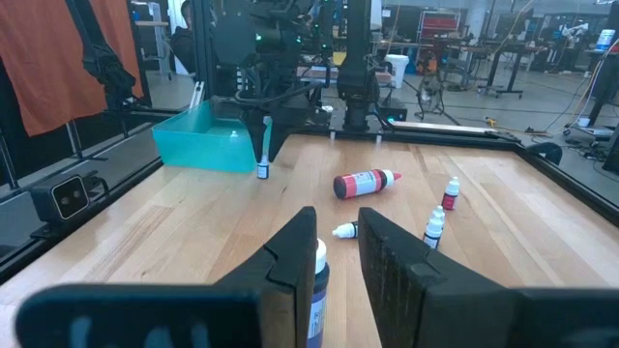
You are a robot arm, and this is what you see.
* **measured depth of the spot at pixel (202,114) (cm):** 70
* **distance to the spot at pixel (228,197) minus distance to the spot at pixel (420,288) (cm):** 41
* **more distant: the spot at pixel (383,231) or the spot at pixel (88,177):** spot at pixel (88,177)
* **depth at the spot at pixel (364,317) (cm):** 28
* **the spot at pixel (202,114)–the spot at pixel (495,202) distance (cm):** 60
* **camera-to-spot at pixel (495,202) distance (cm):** 49
